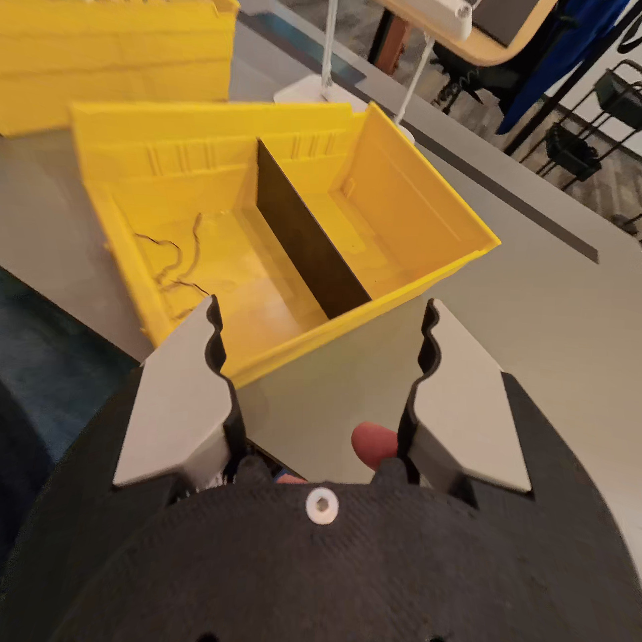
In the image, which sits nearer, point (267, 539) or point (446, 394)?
point (267, 539)

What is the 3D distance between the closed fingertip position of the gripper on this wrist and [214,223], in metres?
0.201

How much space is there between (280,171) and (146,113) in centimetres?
10.4

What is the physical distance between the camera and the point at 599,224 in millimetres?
572

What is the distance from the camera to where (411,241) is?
0.321m

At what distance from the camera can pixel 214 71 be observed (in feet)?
1.160

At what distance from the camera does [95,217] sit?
0.855ft

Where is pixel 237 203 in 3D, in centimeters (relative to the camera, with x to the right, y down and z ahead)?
(-9.3, -13.0, 29.8)

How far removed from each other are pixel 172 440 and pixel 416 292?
10.58 inches

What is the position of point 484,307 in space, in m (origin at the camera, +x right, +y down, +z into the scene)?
(0.217, -0.018, 0.358)

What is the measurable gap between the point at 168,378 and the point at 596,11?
231.0 centimetres

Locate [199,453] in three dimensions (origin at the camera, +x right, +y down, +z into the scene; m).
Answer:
(-0.028, 0.031, 0.062)

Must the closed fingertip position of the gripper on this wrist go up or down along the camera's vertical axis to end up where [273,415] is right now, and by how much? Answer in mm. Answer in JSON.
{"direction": "down", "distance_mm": 95}

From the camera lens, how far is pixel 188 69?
13.03 inches

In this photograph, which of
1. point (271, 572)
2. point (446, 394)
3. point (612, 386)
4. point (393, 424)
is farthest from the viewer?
point (612, 386)

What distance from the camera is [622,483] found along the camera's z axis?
0.959ft

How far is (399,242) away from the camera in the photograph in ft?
1.094

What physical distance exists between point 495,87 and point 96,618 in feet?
7.215

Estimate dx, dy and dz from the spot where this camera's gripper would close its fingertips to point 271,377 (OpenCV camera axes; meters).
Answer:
(-0.044, 0.065, 0.087)

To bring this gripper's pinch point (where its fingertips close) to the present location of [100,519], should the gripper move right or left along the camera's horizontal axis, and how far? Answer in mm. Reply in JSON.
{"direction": "left", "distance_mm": 42}

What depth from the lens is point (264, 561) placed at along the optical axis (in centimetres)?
4.3

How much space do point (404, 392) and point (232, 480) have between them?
0.562 feet

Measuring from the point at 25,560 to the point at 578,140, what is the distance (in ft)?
8.375

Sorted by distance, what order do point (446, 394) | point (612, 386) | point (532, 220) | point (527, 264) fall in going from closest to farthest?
1. point (446, 394)
2. point (612, 386)
3. point (527, 264)
4. point (532, 220)

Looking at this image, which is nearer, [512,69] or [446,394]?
[446,394]

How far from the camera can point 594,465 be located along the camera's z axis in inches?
11.50
